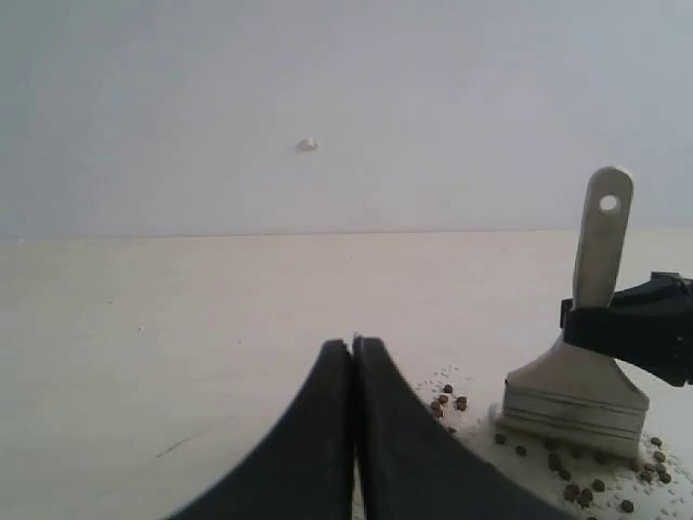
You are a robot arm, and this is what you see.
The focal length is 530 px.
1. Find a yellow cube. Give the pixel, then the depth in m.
not in view
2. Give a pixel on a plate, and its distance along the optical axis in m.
not in frame
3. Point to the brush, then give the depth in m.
(602,249), 0.303 meters
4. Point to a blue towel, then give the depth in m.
not found
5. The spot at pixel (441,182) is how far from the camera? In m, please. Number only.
0.742
